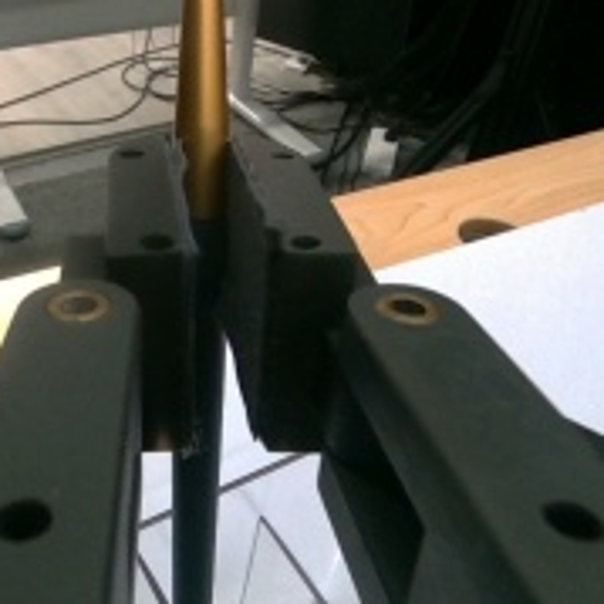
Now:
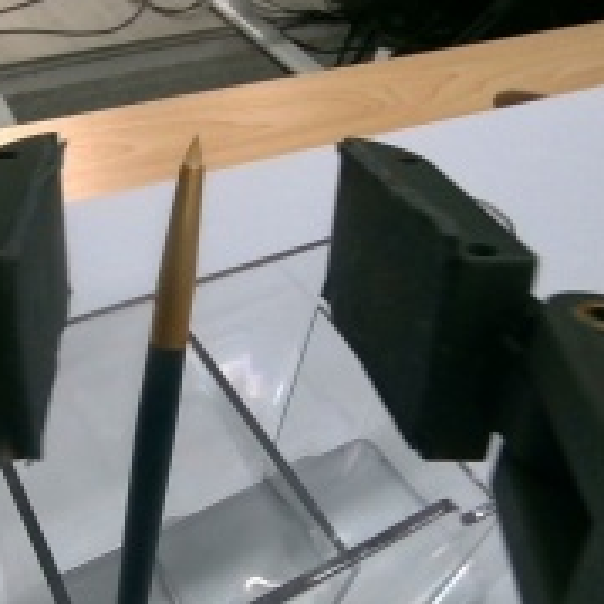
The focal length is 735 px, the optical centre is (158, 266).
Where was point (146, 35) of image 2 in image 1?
[148, 121]
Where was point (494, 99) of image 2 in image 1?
[459, 230]
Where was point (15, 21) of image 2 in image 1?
[22, 112]
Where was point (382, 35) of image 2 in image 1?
[377, 113]
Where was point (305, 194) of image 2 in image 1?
hidden
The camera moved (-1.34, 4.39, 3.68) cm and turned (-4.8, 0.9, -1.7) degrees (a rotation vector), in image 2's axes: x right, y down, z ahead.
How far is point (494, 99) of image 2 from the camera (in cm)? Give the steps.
In image 1: (459, 230)
Lens distortion: small
Corrected for the turn = (459, 230) rotated by (4.8, -0.9, 1.7) degrees = (450, 177)
Parallax in y = 177 - 99 = 78 px
Pixels from centre = 177 - 266 = -89 px
Depth = (focal length * move down - pixels from centre * move ahead) / parallax = (735 * 4.39 - (-89) * 3.68) / 78 = (3226.65 - (-327.52)) / 78 = 3554.17 / 78 = 45.6 cm
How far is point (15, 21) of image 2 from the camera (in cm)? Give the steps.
In image 1: (22, 112)
Lens distortion: small
Corrected for the turn = (22, 112) rotated by (4.8, -0.9, 1.7) degrees = (13, 42)
Parallax in y = 42 - 21 = 21 px
Pixels from centre = 42 - 266 = -224 px
Depth = (focal length * move down - pixels from centre * move ahead) / parallax = (735 * 4.39 - (-224) * 3.68) / 21 = (3226.65 - (-824.32)) / 21 = 4050.97 / 21 = 192.9 cm
